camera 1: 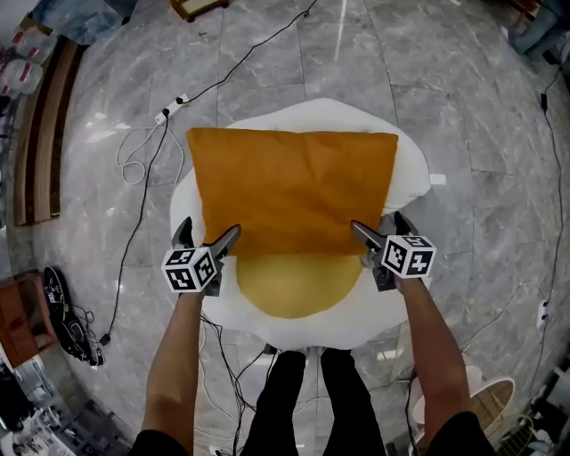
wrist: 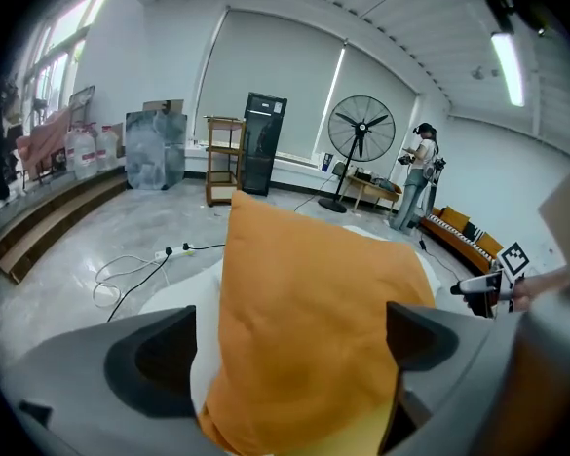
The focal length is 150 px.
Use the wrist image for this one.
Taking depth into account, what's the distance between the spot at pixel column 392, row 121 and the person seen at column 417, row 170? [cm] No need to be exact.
75 centimetres
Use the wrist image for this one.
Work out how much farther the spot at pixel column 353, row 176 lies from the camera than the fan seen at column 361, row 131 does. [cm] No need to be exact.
64 centimetres
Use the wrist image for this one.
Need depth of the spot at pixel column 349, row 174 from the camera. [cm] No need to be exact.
215 centimetres
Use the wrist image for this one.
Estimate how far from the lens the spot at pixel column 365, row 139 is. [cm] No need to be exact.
144 centimetres
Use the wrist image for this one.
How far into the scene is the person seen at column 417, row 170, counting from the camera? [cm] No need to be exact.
147 centimetres
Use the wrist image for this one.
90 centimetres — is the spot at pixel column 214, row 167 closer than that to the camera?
no
